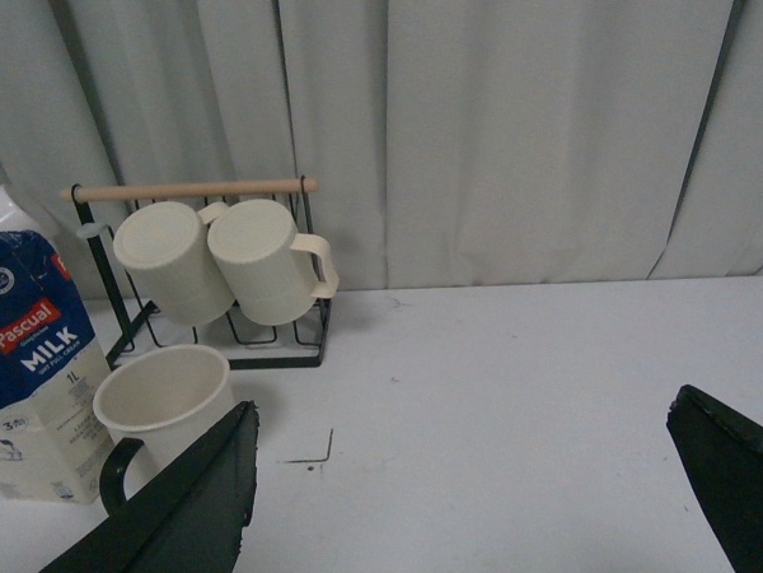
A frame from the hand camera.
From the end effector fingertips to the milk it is 0.34 metres.
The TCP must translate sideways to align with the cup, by 0.21 metres left.
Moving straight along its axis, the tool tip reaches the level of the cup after 0.23 metres.
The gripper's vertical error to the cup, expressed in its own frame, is 0.22 metres down.
